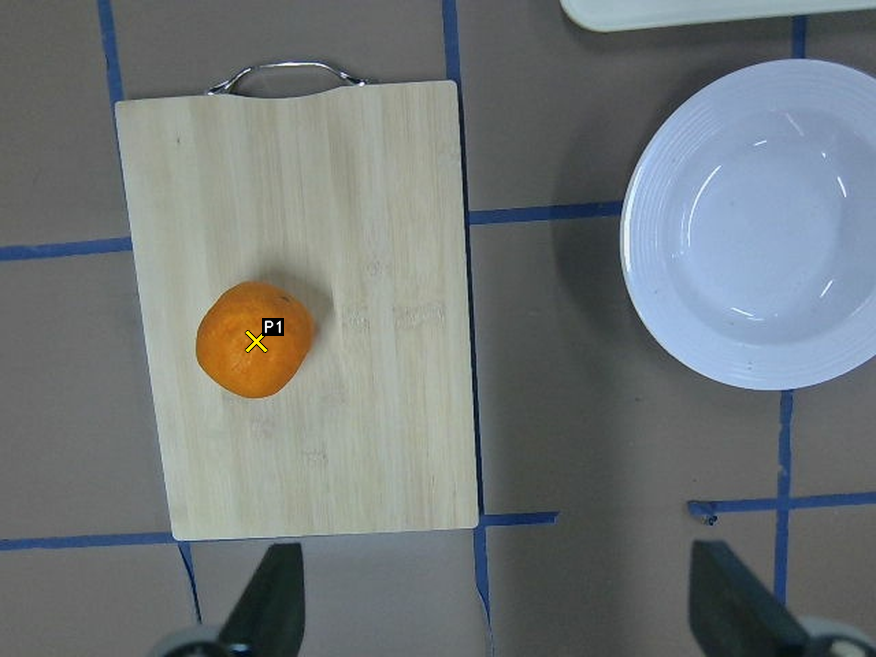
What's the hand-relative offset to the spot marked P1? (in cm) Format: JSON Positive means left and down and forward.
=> {"left_cm": 13.2, "down_cm": -2.4, "forward_cm": 25.3}
